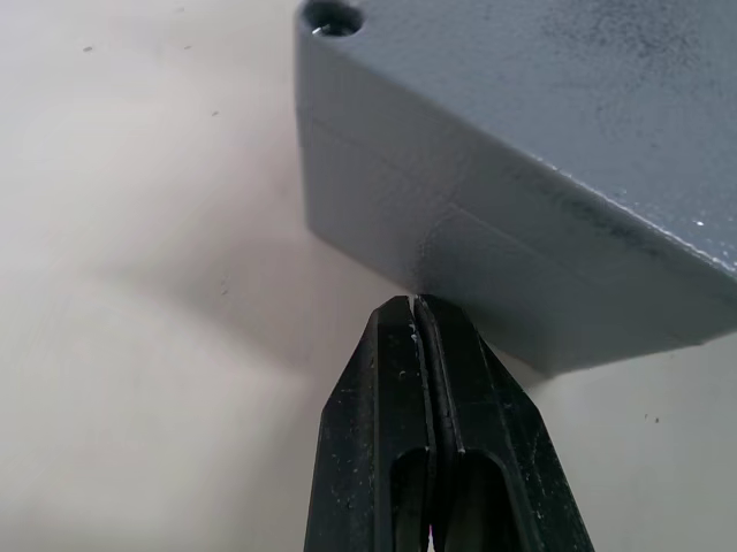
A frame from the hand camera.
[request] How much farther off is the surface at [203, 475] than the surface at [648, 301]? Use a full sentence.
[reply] From the camera, the surface at [203, 475] is more distant than the surface at [648, 301] by 2 centimetres.
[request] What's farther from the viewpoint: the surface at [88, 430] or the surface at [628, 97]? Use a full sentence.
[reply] Seen from the camera, of the surface at [88, 430] and the surface at [628, 97] the further one is the surface at [88, 430].
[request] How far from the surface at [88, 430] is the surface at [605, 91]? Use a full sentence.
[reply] From the surface at [605, 91] to the surface at [88, 430] it is 11 centimetres.
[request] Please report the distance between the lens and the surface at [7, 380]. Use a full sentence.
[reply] From the viewpoint of this photo, the surface at [7, 380] is 9 centimetres away.
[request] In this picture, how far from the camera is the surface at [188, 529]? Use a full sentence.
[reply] In camera coordinates, the surface at [188, 529] has a depth of 8 centimetres.
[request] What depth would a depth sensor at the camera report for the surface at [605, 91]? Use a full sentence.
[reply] The depth of the surface at [605, 91] is 6 centimetres.
